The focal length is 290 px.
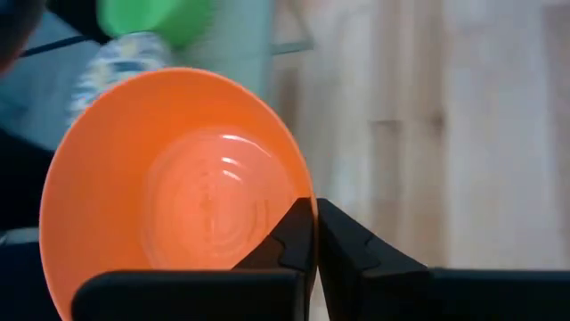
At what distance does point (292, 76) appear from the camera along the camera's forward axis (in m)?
0.402

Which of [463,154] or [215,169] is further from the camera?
[463,154]

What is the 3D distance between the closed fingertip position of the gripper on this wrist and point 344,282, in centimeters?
4.2

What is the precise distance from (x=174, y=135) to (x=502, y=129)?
310 mm

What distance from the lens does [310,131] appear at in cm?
37.3

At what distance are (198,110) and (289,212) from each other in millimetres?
63

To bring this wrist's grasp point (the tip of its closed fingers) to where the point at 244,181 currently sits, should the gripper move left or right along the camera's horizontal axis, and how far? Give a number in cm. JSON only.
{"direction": "left", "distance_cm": 2.9}

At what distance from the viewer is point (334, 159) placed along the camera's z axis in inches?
13.87

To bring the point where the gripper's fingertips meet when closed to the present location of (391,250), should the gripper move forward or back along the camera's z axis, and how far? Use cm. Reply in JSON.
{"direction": "back", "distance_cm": 4.2}

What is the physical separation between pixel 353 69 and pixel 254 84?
165 mm

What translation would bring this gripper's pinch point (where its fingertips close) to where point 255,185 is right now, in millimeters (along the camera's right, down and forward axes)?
(-24, -9, 20)

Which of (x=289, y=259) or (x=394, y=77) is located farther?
(x=394, y=77)

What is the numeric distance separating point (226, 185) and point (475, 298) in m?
0.109

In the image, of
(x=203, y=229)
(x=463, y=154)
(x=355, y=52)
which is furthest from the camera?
(x=355, y=52)

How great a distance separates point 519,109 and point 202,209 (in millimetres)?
319

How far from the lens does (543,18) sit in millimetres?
293

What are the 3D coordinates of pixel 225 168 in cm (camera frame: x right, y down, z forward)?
(-2.8, 0.3, 13.2)

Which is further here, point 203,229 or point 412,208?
point 412,208

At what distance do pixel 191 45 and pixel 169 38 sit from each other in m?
0.022

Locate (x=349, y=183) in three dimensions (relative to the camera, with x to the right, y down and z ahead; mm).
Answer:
(73, 23, 338)

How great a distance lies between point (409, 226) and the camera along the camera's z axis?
0.994 ft

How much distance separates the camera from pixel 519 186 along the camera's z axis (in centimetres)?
27.1

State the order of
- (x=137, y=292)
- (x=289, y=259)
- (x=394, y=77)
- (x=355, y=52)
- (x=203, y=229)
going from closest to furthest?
(x=137, y=292) < (x=289, y=259) < (x=203, y=229) < (x=394, y=77) < (x=355, y=52)

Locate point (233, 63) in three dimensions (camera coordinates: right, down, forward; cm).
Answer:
(-5.0, -9.3, 27.0)

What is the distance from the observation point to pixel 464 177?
0.292 meters

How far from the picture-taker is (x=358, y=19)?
0.379 m

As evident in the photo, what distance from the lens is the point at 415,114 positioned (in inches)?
12.77
